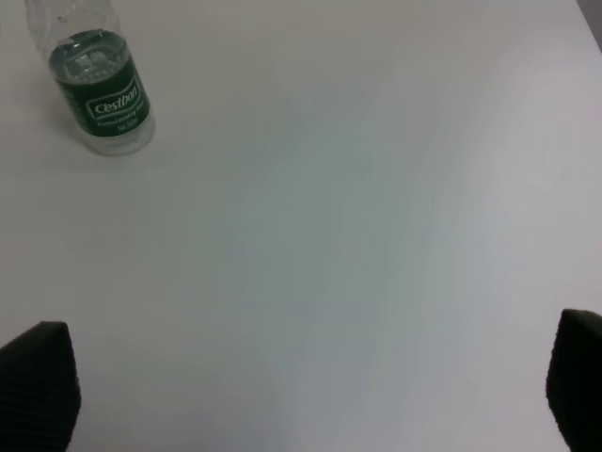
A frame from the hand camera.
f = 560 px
How far apart are the jaw tips and the bottle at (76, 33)? In cm, please. Digits only.
31.5
